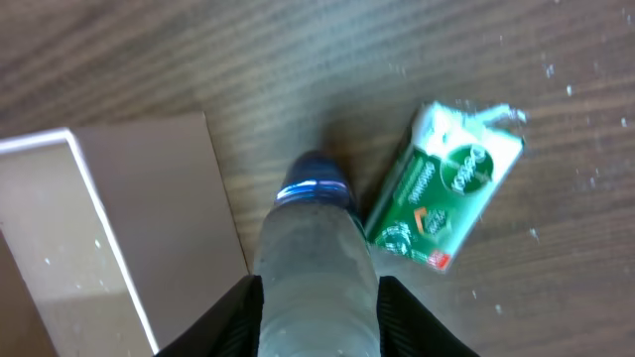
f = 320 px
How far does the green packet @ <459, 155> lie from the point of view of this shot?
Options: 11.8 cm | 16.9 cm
16.9 cm
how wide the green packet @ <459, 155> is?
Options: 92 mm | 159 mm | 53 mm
53 mm
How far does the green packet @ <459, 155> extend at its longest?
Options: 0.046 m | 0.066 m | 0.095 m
0.095 m
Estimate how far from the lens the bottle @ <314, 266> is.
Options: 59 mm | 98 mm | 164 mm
98 mm
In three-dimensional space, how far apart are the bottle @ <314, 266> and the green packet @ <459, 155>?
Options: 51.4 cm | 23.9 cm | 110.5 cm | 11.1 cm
11.1 cm
